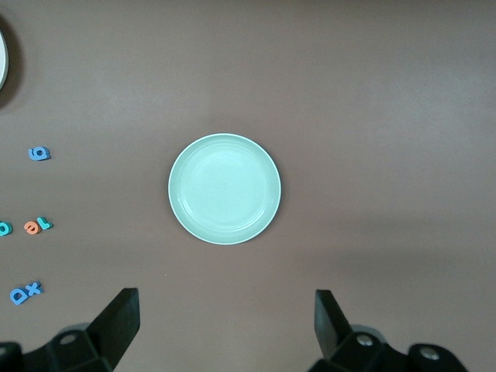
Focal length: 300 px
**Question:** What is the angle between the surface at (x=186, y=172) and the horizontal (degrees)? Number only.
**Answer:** 18

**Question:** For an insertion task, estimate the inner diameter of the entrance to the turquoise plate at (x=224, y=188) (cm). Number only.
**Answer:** 18.7

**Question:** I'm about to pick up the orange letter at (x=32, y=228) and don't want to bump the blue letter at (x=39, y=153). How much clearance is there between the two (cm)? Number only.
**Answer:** 11.9

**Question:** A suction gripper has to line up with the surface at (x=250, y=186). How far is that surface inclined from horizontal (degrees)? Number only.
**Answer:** 2

